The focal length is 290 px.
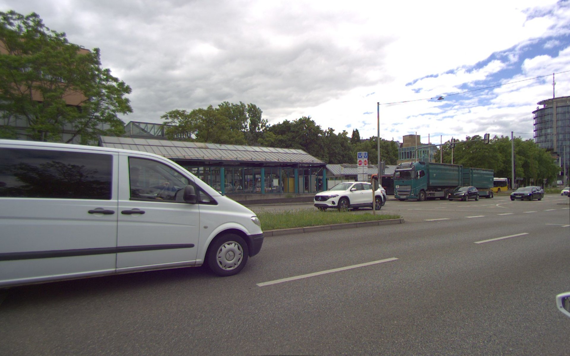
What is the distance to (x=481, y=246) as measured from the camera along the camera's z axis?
6673 millimetres

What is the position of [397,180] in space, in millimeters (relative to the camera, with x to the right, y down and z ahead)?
(11582, 75, 30571)

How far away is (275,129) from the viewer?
6991 cm

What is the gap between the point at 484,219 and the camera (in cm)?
1136

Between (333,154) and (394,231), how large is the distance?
63.7m

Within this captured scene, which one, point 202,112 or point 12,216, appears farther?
point 202,112

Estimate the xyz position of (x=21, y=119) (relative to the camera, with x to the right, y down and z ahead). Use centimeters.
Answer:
(-2435, -535, 2681)

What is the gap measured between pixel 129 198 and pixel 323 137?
64111 millimetres

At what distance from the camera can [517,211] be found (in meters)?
14.8

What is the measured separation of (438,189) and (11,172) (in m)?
33.8

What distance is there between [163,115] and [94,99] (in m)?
6.15

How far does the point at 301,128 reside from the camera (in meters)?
63.9

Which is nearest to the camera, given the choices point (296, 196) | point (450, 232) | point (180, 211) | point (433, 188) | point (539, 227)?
point (180, 211)

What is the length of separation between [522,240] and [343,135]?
6830 centimetres

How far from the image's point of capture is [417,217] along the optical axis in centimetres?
1146

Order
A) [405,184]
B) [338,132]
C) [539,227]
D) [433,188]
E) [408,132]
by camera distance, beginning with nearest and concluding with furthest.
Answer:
[539,227]
[405,184]
[433,188]
[408,132]
[338,132]

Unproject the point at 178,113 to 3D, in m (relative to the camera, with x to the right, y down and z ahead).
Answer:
(-11.12, -6.54, 29.82)

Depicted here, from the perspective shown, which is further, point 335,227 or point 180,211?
point 335,227

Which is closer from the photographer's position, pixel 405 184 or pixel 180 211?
pixel 180 211

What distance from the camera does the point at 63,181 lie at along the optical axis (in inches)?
191

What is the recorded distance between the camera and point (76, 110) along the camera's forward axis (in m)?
26.0

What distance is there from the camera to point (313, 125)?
210 ft

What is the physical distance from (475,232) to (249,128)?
219 ft
